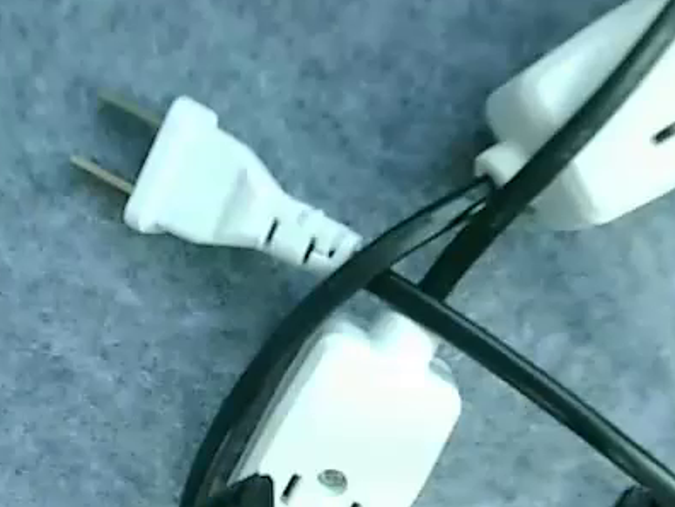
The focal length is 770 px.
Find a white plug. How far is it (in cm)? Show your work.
Pixel: (355, 429)
Endpoints: (267, 410), (417, 491)
Size in the image = sqrt((417 - 267)**2 + (491 - 410)**2) = 170 px
Physical size ~ 3.1 cm
Distance = focal length * physical size / size in the image = 770 * 3.1 / 170 = 14.0 cm
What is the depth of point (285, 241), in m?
0.13
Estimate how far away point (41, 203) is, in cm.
14.3
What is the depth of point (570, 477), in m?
0.16
